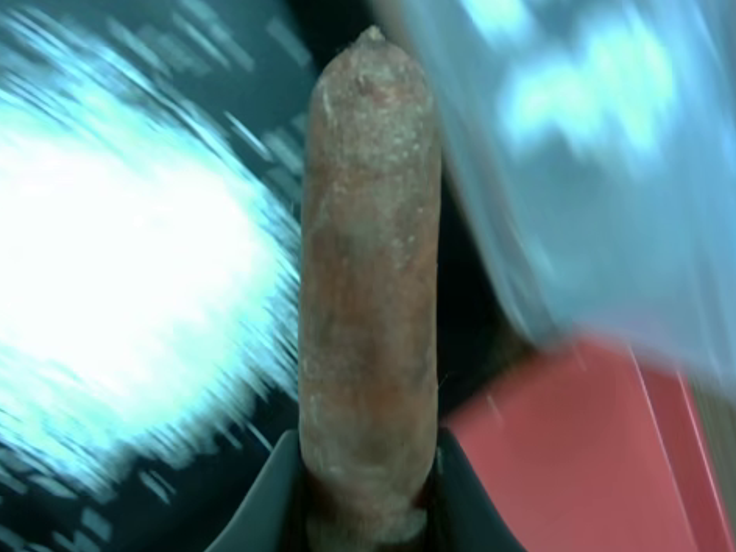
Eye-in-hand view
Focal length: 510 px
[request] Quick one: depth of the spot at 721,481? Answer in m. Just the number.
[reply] 0.314
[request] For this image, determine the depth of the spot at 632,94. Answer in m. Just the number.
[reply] 0.250
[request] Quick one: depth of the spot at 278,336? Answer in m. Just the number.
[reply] 0.189
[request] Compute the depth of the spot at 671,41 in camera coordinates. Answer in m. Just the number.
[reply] 0.258
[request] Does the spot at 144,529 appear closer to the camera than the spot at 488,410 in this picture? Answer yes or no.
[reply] Yes.
